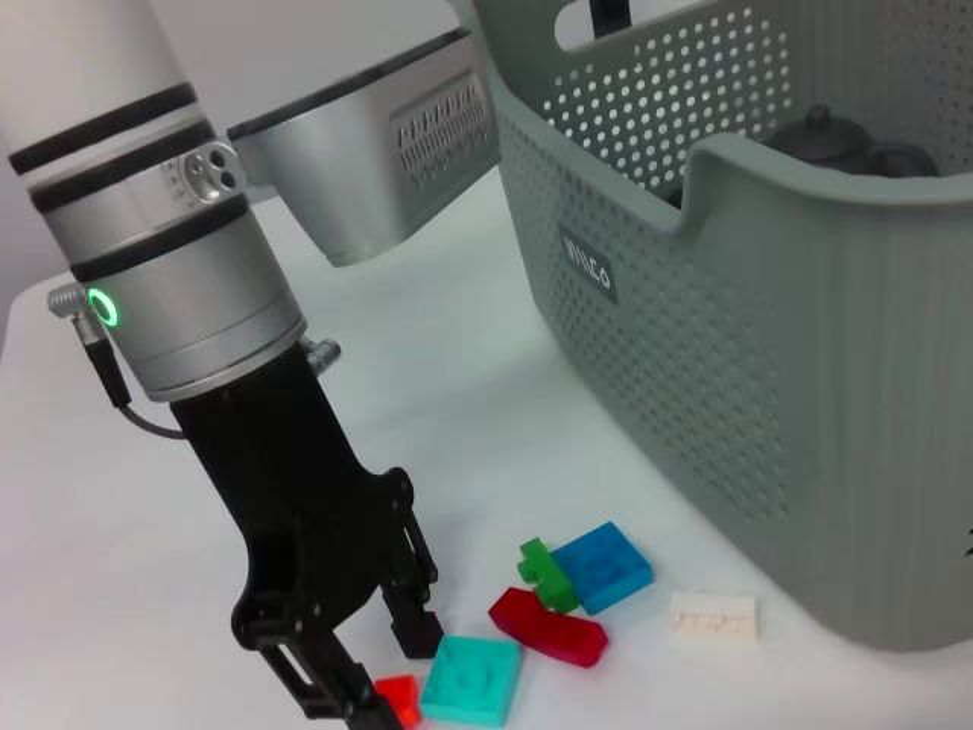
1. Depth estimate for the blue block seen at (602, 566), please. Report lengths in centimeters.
38cm
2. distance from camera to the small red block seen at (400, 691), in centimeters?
35cm
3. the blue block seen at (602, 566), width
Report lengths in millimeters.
29mm
